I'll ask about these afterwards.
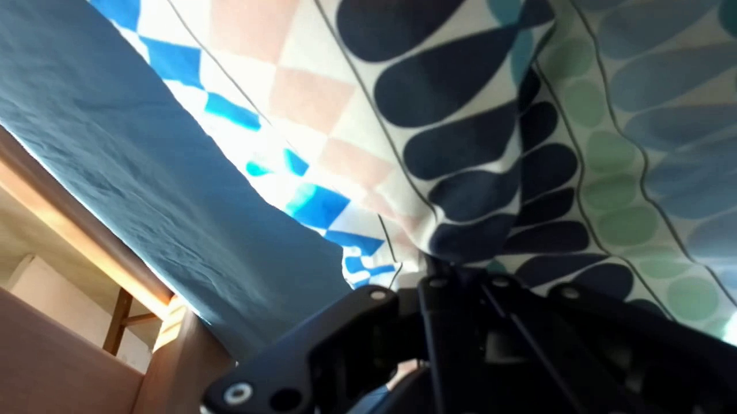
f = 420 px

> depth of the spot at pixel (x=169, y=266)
15.4 inches
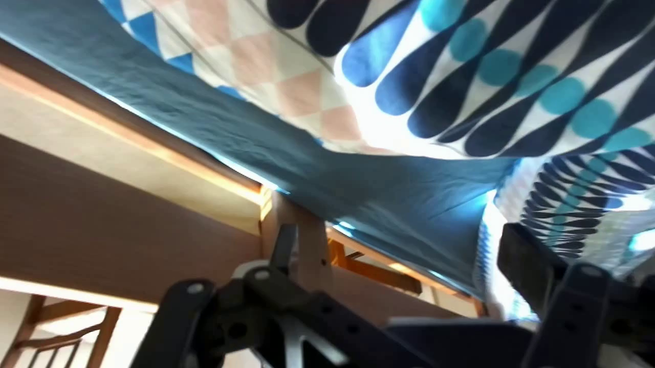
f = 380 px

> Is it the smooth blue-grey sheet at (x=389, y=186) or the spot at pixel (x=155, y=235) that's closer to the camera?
the spot at pixel (x=155, y=235)
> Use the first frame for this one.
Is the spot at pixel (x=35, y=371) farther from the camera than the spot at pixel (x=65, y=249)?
no
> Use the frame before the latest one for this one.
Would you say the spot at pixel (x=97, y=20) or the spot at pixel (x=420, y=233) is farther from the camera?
the spot at pixel (x=97, y=20)
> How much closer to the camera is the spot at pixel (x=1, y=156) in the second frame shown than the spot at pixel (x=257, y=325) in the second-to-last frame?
5.9 inches
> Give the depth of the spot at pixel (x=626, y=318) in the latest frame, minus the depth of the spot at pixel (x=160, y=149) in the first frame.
-6.2 inches
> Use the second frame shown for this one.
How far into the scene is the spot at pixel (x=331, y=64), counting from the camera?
6.5 inches
